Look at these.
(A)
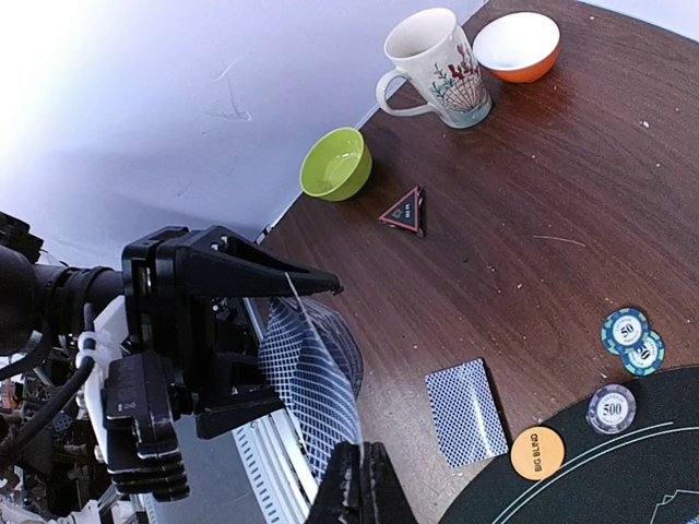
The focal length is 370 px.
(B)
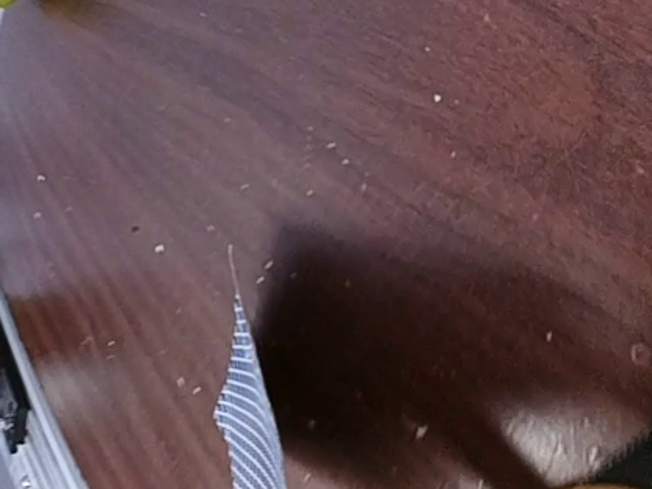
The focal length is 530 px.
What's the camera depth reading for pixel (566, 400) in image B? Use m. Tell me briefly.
Roughly 0.093 meters.

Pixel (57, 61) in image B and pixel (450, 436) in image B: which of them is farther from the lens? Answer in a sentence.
Pixel (57, 61) in image B is farther.

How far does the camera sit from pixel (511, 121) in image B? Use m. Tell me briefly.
Approximately 0.099 meters.

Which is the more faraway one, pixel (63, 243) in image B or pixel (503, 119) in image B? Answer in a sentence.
Pixel (63, 243) in image B is more distant.

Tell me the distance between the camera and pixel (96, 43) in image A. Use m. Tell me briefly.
0.366 meters from the camera.

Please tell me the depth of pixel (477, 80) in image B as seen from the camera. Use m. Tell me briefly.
Depth: 0.104 meters.

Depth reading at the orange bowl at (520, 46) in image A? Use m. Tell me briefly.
Around 0.409 meters.

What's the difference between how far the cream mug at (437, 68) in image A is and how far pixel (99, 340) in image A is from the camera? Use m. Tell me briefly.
Approximately 0.244 meters.

